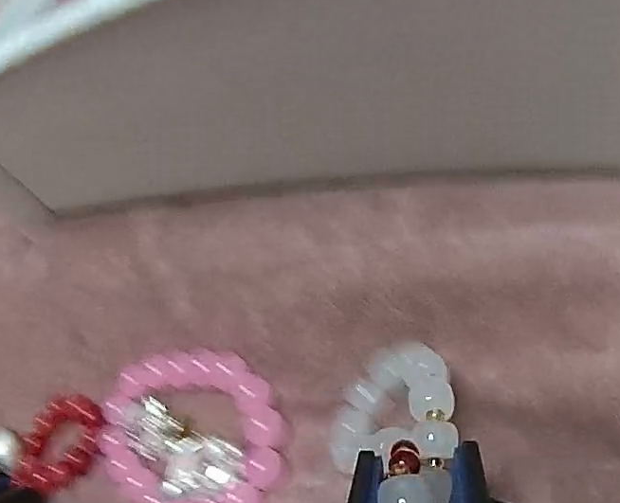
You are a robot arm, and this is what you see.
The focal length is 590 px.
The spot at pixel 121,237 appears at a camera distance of 24 centimeters.
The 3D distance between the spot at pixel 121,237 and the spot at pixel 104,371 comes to 6 centimeters.
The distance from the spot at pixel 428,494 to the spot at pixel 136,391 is 12 centimeters.
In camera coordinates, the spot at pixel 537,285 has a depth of 14 centimeters.
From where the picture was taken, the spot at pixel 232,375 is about 18 centimeters away.
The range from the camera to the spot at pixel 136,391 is 20 centimeters.
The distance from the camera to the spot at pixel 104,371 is 21 centimeters.
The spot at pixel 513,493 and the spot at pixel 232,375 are 9 centimeters apart.
